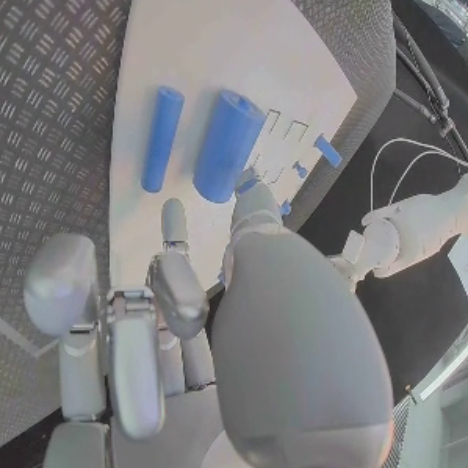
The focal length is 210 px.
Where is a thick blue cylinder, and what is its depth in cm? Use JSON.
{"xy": [227, 147], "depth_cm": 12.9}
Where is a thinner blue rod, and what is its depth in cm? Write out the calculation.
Position in the image: (162, 138)
Edge pixels: (151, 193), (171, 90)
Size in the image = sqrt((171 - 151)**2 + (193 - 90)**2) = 105 px
True size ~ 5.1 cm
Depth = focal length * true size / size in the image = 210 * 5.1 / 105 = 10.2 cm
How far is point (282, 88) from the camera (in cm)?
15.8
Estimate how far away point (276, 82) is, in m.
0.147
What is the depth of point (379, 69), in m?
0.260
